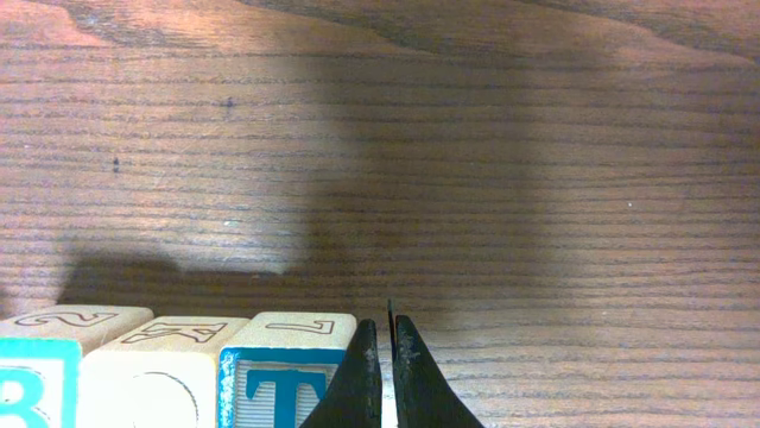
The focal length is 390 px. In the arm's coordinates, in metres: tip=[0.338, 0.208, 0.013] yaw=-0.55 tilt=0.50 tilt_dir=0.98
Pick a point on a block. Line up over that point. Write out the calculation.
Block: pixel (280, 357)
Going straight down, the gripper lands at: (374, 332)
Gap right in the image ≈ -0.022 m
Gap up in the image ≈ 0.002 m
Image right, in the arm's axes = (cos(yaw), sin(yaw)) = (cos(-0.55), sin(-0.55)) = (0.853, -0.523)
Image up, in the arm's axes = (-sin(yaw), cos(yaw)) = (0.523, 0.853)
Move = gap right · image right + gap up · image up = -0.022 · (0.853, -0.523) + 0.002 · (0.523, 0.853) = (-0.018, 0.013) m
Target = tip + move = (0.338, 0.208) + (-0.018, 0.013) = (0.320, 0.221) m
Length of the move = √((-0.018)² + 0.013²) = 0.022 m
Already lined up (within 0.02 m)? 0.022 ≥ 0.02, so no
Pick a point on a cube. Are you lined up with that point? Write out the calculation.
Cube: pixel (149, 375)
Going straight down, the gripper lands at: (374, 332)
Gap right in the image ≈ -0.051 m
Gap up in the image ≈ -0.002 m
Image right, in the arm's axes = (cos(yaw), sin(yaw)) = (cos(-0.55), sin(-0.55)) = (0.853, -0.523)
Image up, in the arm's axes = (-sin(yaw), cos(yaw)) = (0.523, 0.853)
Move = gap right · image right + gap up · image up = -0.051 · (0.853, -0.523) + (-0.002) · (0.523, 0.853) = (-0.045, 0.025) m
Target = tip + move = (0.338, 0.208) + (-0.045, 0.025) = (0.293, 0.233) m
Length of the move = √((-0.045)² + 0.025²) = 0.051 m
Lined up (within 0.02 m)? 0.051 ≥ 0.02, so no
